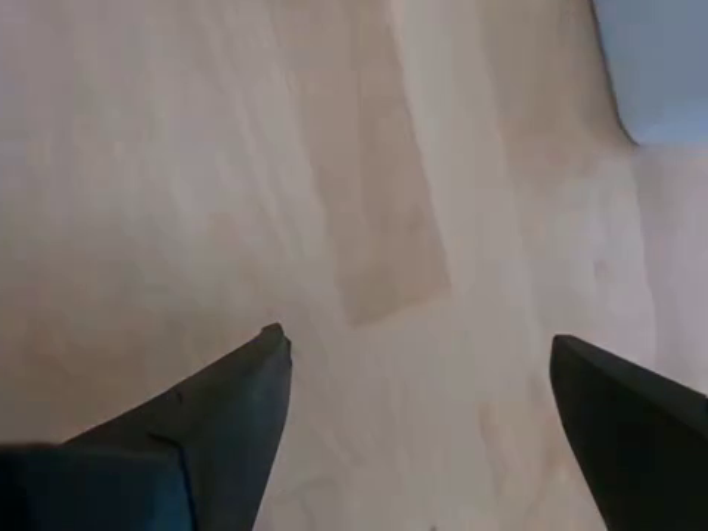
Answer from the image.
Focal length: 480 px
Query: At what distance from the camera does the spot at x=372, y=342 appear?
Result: The image puts the spot at x=372, y=342 at a depth of 6.9 inches.
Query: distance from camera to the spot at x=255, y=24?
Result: Looking through the camera, the spot at x=255, y=24 is about 6.2 inches away.
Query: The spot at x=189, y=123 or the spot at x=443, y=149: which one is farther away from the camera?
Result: Between the spot at x=443, y=149 and the spot at x=189, y=123, the one that lies farther from the camera is the spot at x=443, y=149.
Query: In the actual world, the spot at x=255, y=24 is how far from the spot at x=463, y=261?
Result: The real-world distance between the spot at x=255, y=24 and the spot at x=463, y=261 is approximately 4.6 inches.
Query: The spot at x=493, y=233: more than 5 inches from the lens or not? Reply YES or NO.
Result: YES
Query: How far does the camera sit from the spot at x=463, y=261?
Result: The image puts the spot at x=463, y=261 at a depth of 7.7 inches.
